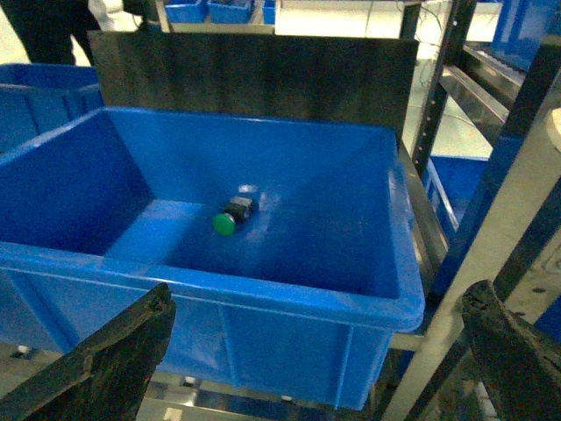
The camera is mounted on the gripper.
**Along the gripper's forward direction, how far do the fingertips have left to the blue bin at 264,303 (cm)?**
10.1 cm in the pointing direction.

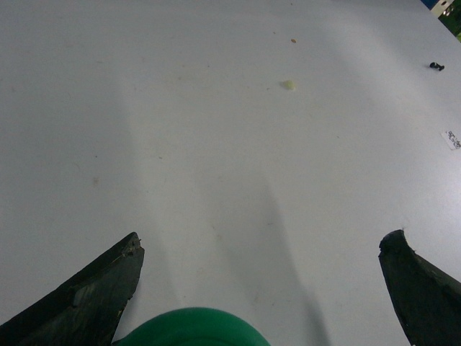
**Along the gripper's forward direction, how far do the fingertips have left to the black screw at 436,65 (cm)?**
24.6 cm in the pointing direction.

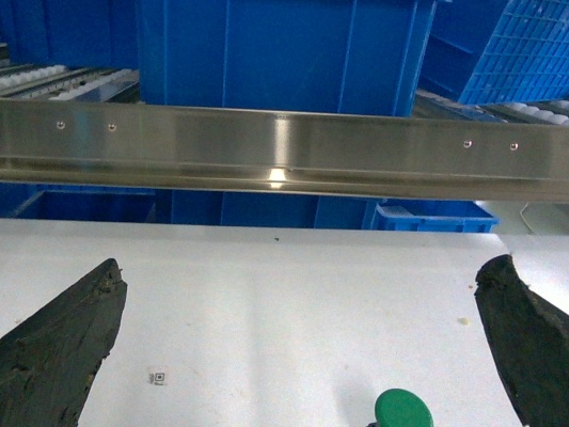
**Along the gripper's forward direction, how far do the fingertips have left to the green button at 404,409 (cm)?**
10.0 cm in the pointing direction.

